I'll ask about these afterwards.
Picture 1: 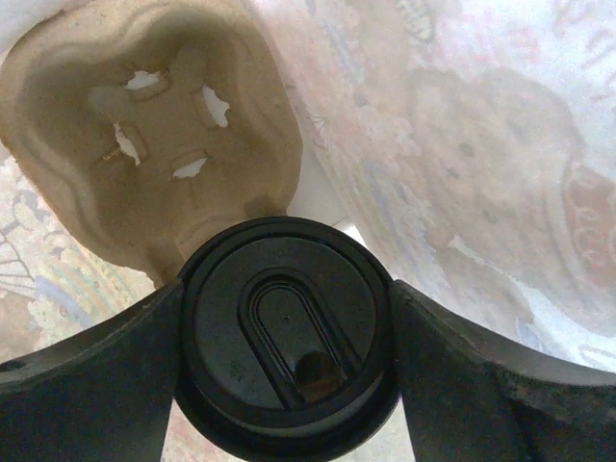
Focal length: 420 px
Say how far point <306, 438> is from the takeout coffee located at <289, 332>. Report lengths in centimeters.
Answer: The segment joining point <306, 438> and the takeout coffee located at <289, 332> has a length of 3.1 cm.
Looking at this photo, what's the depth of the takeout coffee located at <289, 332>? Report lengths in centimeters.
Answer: In camera coordinates, the takeout coffee located at <289, 332> has a depth of 13.1 cm.
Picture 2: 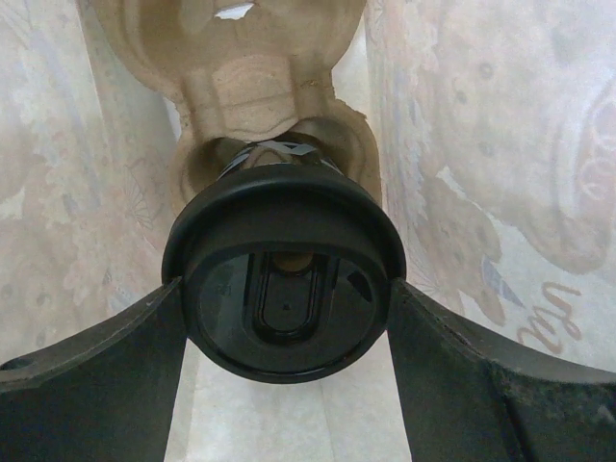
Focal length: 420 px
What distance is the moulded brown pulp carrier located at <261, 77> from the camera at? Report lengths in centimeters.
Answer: The distance between the camera and the moulded brown pulp carrier located at <261, 77> comes out to 21.7 cm.
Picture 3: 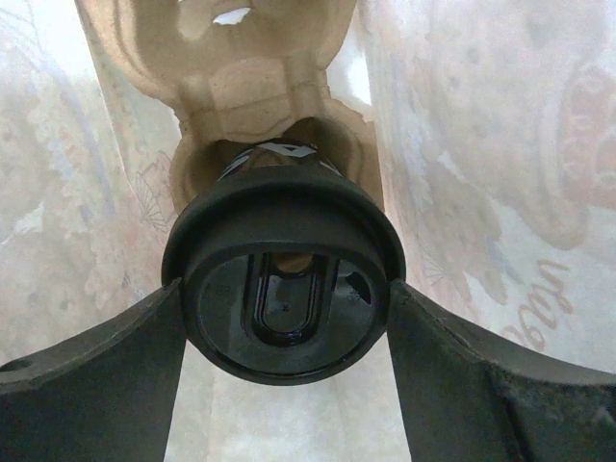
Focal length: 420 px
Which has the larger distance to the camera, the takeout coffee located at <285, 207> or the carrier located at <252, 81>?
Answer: Of the takeout coffee located at <285, 207> and the carrier located at <252, 81>, the more distant from the viewpoint is the carrier.
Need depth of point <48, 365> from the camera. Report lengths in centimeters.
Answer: The z-distance from the camera to point <48, 365> is 7.2 cm.
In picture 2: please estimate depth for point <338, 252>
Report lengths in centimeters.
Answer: The distance between the camera and point <338, 252> comes out to 12.6 cm.
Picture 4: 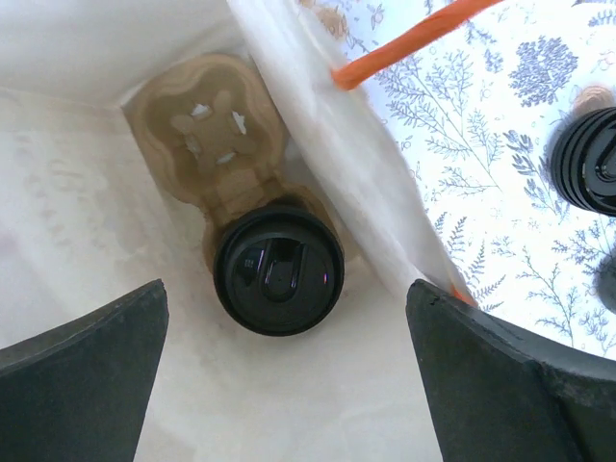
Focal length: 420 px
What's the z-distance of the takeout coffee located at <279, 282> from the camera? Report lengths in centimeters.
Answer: Along the camera's viewing axis, the takeout coffee located at <279, 282> is 27.2 cm out.
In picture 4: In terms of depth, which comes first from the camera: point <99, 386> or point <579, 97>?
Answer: Of point <99, 386> and point <579, 97>, the camera is closer to point <99, 386>.
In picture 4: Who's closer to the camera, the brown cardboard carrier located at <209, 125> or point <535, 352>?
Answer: Comparing the brown cardboard carrier located at <209, 125> and point <535, 352>, the smaller distance from the camera belongs to point <535, 352>.
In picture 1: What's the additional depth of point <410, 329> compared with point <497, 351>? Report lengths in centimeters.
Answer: Relative to point <497, 351>, point <410, 329> is further back by 3.6 cm.
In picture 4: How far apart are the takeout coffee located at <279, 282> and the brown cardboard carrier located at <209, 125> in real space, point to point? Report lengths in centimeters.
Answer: The actual distance between the takeout coffee located at <279, 282> and the brown cardboard carrier located at <209, 125> is close to 15.1 cm.
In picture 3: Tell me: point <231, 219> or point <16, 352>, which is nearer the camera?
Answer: Of point <231, 219> and point <16, 352>, nearest the camera position is point <231, 219>.
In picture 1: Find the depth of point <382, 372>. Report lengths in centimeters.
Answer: From where the picture was taken, point <382, 372> is about 12.8 cm away.
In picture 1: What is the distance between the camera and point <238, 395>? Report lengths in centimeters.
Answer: The distance from the camera to point <238, 395> is 12.1 cm.
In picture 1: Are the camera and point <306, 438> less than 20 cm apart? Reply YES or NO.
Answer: YES
